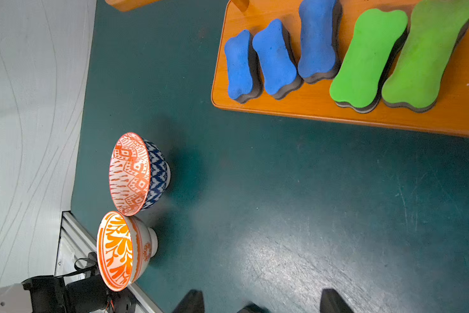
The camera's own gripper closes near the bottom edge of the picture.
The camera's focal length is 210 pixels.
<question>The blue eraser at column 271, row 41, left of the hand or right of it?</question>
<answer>Right, I think.</answer>
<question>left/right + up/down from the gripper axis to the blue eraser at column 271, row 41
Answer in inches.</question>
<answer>You'd move 0.5 inches right and 4.5 inches up.</answer>
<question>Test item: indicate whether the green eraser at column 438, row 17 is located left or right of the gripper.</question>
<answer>My answer: right.</answer>
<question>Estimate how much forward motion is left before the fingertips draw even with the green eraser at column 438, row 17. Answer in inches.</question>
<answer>Around 4.9 inches forward.</answer>
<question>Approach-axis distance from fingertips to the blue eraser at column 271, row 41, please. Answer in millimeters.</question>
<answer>204 millimeters forward.</answer>
